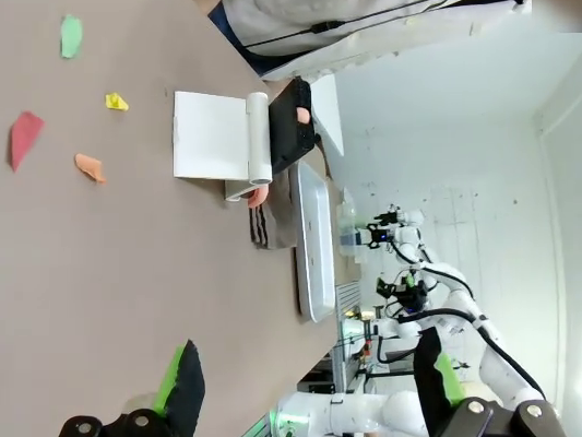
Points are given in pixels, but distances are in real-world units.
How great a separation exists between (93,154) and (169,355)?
205 mm

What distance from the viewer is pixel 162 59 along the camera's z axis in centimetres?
40.3

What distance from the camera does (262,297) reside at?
623mm

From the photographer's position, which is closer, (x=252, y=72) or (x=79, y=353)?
(x=79, y=353)

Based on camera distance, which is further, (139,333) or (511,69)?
(511,69)

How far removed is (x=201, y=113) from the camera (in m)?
0.432

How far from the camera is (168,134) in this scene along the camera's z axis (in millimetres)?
406

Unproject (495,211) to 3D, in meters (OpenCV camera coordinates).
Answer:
(2.038, -0.086, 3.585)

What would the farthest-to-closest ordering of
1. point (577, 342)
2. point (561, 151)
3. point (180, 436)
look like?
point (561, 151)
point (577, 342)
point (180, 436)

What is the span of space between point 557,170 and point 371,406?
10.892 feet

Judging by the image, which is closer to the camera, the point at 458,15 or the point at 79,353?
the point at 79,353

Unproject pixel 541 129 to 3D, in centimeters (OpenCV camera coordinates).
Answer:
(258.5, -94.2, 345.5)

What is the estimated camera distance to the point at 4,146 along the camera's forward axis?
0.207m

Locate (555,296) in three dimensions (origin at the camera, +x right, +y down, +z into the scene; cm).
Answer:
(256.8, 72.9, 318.3)

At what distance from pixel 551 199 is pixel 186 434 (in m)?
4.155

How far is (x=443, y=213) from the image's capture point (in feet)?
12.458

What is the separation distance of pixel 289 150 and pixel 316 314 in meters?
0.534

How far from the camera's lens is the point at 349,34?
697mm

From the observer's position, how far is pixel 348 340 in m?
2.116

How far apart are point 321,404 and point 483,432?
1002 millimetres

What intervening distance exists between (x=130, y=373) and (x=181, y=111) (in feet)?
0.918

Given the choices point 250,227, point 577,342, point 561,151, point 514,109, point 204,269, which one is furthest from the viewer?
point 514,109

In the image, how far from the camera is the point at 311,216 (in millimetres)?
999
